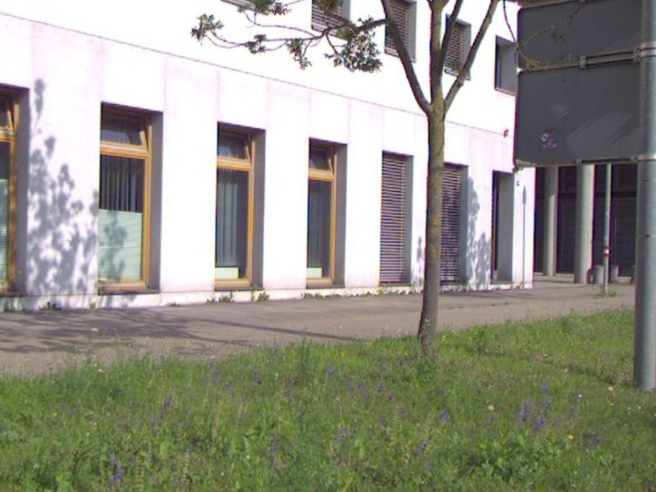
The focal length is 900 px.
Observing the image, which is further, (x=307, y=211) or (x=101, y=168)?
(x=307, y=211)

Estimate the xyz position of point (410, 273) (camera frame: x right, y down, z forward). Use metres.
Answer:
(1.85, 0.62, 21.41)

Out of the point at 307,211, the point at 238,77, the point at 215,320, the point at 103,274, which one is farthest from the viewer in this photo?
the point at 307,211

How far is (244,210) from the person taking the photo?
57.0 feet

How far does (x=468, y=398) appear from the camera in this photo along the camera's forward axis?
7.12 metres

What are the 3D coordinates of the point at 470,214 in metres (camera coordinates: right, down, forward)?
(3.53, -0.76, 23.62)

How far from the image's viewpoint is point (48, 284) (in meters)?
12.9

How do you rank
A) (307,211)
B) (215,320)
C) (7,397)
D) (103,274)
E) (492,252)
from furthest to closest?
(492,252) → (307,211) → (103,274) → (215,320) → (7,397)

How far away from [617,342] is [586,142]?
114 inches

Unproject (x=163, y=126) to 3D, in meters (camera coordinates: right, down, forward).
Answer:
(-2.76, -1.92, 14.81)

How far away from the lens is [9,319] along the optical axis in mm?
10978

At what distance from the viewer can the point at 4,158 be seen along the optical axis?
12871 mm

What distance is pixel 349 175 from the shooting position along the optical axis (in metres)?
19.3

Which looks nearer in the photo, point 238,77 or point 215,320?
point 215,320

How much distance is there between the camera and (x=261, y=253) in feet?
55.9

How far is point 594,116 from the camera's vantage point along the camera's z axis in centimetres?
961

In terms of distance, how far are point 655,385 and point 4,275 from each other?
28.5 ft

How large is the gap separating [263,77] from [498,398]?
35.3 ft

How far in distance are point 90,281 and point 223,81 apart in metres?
4.53

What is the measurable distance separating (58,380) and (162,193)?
8.68m

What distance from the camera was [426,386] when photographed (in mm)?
7491

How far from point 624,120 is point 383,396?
13.9ft
